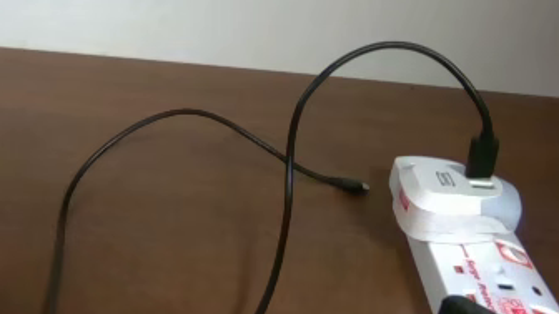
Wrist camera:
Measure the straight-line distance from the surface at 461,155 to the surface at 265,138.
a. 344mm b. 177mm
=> b. 177mm
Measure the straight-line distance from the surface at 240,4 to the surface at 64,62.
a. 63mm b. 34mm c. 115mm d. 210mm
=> d. 210mm
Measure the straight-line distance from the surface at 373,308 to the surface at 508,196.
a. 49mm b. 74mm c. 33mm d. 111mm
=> d. 111mm
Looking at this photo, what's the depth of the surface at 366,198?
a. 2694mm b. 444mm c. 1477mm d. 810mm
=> b. 444mm
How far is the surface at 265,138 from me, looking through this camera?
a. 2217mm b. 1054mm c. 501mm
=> c. 501mm
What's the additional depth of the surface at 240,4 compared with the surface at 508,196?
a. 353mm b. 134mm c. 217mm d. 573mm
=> c. 217mm
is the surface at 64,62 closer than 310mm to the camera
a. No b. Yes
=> a. No
